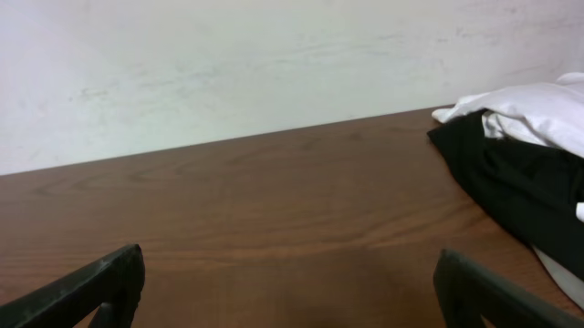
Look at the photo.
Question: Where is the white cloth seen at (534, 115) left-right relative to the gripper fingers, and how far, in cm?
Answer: My estimate is 28.0 centimetres right.

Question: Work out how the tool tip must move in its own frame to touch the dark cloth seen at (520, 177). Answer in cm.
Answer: It's 23.7 centimetres right, 6.8 centimetres down and 19.8 centimetres forward in the gripper's frame.

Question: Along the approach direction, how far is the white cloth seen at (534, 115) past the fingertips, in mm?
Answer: Approximately 260 millimetres.

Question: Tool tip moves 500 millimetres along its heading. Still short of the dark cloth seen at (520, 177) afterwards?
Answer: No

